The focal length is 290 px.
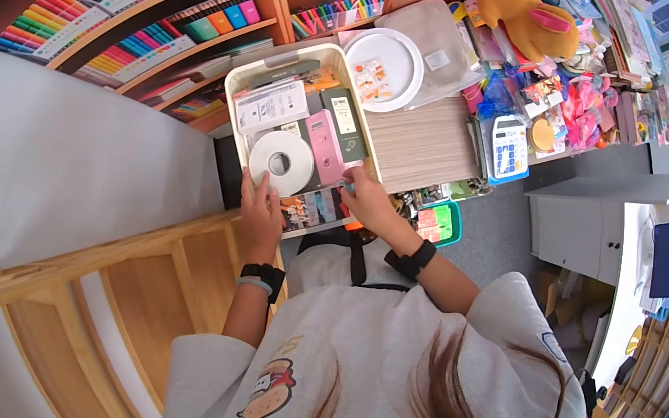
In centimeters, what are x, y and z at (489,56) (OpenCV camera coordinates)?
(37.7, -34.1, 52.6)

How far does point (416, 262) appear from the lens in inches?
15.79

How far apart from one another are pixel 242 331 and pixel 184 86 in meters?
0.679

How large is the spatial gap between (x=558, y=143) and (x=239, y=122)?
83.5 cm

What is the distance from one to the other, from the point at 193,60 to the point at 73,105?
1.053 feet

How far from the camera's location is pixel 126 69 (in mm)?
457

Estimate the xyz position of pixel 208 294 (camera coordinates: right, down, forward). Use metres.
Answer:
(-0.361, 0.259, 0.750)

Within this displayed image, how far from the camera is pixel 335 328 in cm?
28.2

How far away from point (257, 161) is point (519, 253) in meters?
1.646

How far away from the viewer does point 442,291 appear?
37.5 centimetres

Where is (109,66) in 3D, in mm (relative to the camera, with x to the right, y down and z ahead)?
(-479, -300, 410)

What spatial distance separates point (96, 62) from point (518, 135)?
0.967 metres

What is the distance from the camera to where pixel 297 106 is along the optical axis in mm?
506

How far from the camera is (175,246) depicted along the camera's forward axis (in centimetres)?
43.0

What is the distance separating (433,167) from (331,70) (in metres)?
0.317

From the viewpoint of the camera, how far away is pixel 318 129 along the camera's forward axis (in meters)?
0.518

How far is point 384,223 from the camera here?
0.406 meters

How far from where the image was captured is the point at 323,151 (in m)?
0.524
